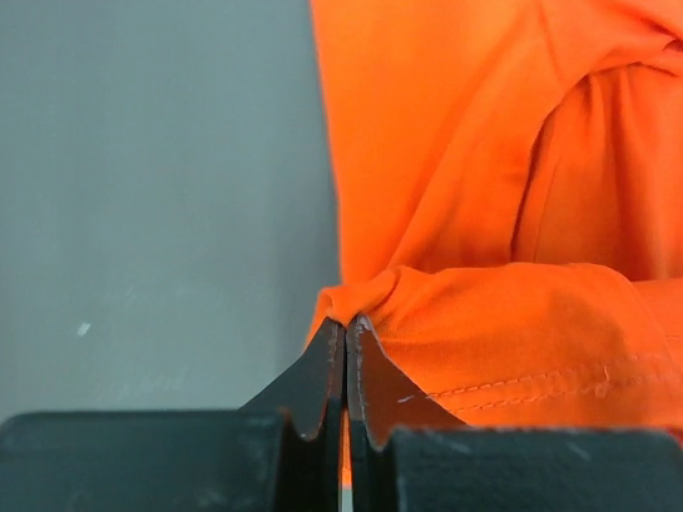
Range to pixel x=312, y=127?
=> Approximately 0.236 metres
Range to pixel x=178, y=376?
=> Approximately 0.240 metres
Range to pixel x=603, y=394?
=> Approximately 0.158 metres
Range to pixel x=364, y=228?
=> Approximately 0.224 metres
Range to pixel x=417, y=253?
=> Approximately 0.211 metres
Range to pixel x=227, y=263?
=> Approximately 0.239 metres
